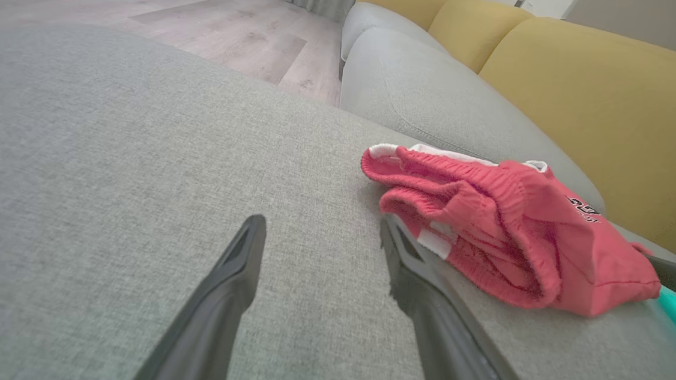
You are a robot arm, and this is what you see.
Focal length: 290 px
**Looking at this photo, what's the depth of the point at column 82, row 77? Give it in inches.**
7.6 in

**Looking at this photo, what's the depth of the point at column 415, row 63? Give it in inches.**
32.8 in

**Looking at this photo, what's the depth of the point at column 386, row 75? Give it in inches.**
29.1 in

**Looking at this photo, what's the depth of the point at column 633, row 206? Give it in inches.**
25.3 in

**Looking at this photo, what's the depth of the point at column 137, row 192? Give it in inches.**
5.4 in

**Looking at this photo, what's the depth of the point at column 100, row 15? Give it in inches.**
44.5 in

